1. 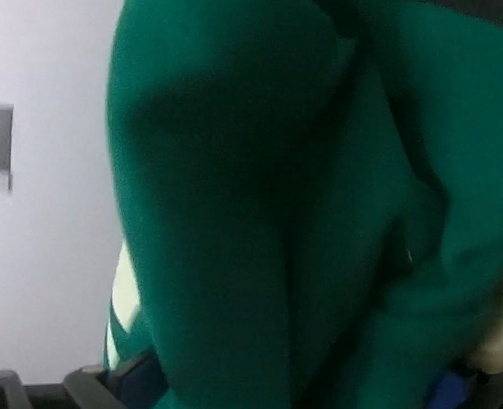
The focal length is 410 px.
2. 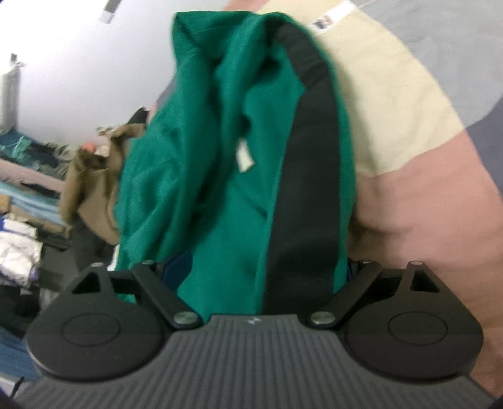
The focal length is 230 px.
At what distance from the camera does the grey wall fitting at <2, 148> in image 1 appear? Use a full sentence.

The camera sees the grey wall fitting at <2, 148> in image 1 at a depth of 1.38 m.

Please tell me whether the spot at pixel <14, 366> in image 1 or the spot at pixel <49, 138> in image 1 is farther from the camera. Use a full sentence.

Out of the spot at pixel <14, 366> in image 1 and the spot at pixel <49, 138> in image 1, the one further from the camera is the spot at pixel <14, 366> in image 1.

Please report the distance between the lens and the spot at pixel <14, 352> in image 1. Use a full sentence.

The spot at pixel <14, 352> in image 1 appears at a camera distance of 1.72 m.

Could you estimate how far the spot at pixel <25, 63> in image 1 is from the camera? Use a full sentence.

The estimated depth of the spot at pixel <25, 63> in image 1 from the camera is 1.30 m.

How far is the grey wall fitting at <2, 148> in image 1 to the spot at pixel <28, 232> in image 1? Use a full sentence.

The distance of the grey wall fitting at <2, 148> in image 1 from the spot at pixel <28, 232> in image 1 is about 0.36 m.

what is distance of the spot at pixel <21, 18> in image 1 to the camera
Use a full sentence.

Measured from the camera, the spot at pixel <21, 18> in image 1 is 1.23 m away.

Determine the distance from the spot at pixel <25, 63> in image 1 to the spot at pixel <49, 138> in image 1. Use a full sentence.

The distance of the spot at pixel <25, 63> in image 1 from the spot at pixel <49, 138> in image 1 is about 0.30 m.

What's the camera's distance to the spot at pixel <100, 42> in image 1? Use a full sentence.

The range from the camera to the spot at pixel <100, 42> in image 1 is 1.36 m.

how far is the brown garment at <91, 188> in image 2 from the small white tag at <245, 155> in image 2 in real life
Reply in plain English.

Straight-line distance, the small white tag at <245, 155> in image 2 to the brown garment at <91, 188> in image 2: 0.63 m.

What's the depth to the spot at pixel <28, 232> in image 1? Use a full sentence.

Relative to the camera, the spot at pixel <28, 232> in image 1 sits at a depth of 1.54 m.

